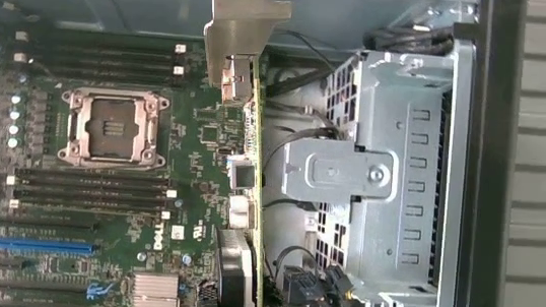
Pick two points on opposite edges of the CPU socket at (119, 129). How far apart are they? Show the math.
True span: about 8.5 cm
Endpoints: (68, 125), (157, 133)
Span in pixels = sqrt((157 - 68)^2 + (133 - 125)^2) = 89 px
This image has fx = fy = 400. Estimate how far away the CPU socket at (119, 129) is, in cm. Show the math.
Distance from the camera = focal length * true span / span in pixels = 400 * 8.5 / 89 = 38.2 cm
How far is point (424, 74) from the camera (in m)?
0.275
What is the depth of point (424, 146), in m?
0.313
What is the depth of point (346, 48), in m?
0.379
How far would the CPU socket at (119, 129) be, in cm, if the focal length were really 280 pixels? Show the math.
Distance from the camera = focal length * true span / span in pixels = 280 * 8.5 / 89 = 26.7 cm
